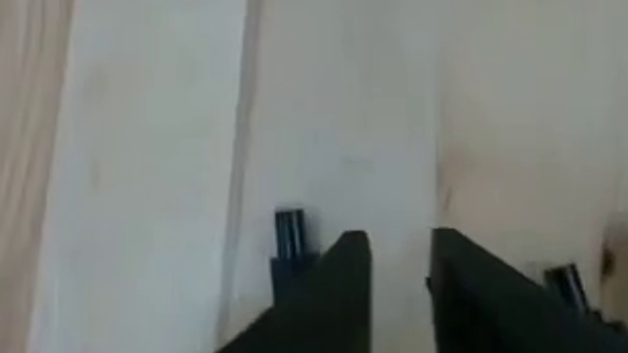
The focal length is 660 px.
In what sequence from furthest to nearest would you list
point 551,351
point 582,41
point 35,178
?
point 35,178, point 582,41, point 551,351

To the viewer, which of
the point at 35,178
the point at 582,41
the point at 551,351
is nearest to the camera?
the point at 551,351

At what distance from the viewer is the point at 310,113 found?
5.56 inches

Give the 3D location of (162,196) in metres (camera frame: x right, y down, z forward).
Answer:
(-0.033, 0.004, 0.147)

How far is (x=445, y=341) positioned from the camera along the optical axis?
0.308 feet

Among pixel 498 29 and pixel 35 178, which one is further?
pixel 35 178

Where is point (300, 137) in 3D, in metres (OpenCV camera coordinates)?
(-0.003, -0.008, 0.141)

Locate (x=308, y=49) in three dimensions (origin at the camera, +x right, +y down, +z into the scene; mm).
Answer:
(-1, -28, 143)

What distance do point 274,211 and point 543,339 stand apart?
7.9 centimetres

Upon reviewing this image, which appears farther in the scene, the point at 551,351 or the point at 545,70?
the point at 545,70

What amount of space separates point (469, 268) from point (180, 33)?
92mm

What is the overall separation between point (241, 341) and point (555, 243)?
79mm

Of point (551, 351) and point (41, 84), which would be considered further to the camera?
point (41, 84)

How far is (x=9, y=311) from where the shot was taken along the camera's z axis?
0.15m

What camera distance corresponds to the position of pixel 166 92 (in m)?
0.15

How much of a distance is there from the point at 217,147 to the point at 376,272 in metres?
0.04

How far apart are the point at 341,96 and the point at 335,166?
15mm

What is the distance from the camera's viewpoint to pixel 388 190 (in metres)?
0.14

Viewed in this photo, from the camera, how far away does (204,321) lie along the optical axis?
141 mm

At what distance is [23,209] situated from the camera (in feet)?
0.51

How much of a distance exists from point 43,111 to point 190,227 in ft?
0.15

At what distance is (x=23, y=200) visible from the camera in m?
0.15

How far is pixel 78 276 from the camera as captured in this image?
14.9 cm
